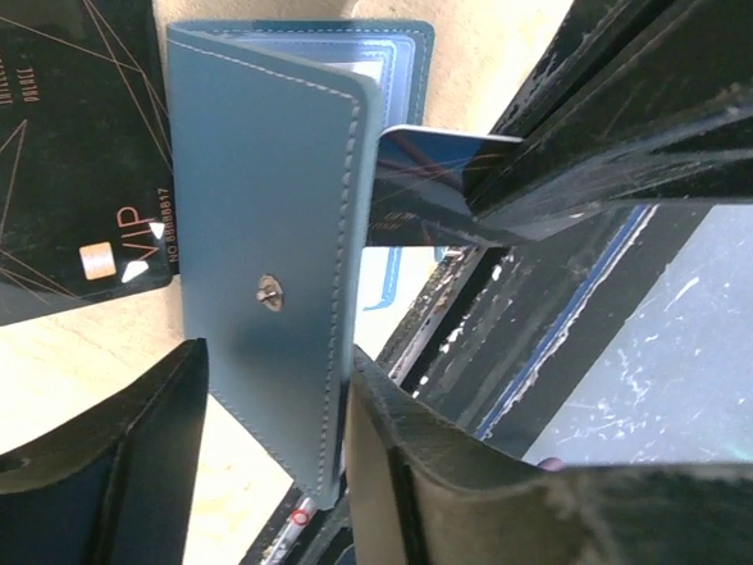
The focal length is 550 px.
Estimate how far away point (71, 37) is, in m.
0.133
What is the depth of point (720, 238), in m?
0.297
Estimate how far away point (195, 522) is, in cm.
23.7
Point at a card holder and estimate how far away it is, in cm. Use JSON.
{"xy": [278, 115], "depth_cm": 10.7}
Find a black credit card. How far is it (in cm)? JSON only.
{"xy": [26, 53], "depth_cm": 13.1}
